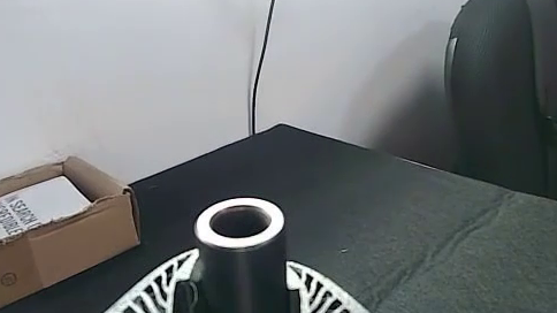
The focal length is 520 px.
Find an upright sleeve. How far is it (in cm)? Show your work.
Position in the image: (241, 311)
Edge pixels: (191, 289), (286, 283)
Size in the image = √((286 − 191)² + (289 − 283)²) = 95 px
True size ≈ 2.2 cm
Distance from the camera = focal length × true size ÷ size in the image = 520 × 2.2 ÷ 95 = 12.0 cm
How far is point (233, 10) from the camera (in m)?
0.582
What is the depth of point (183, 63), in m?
0.563
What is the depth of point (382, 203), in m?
0.492
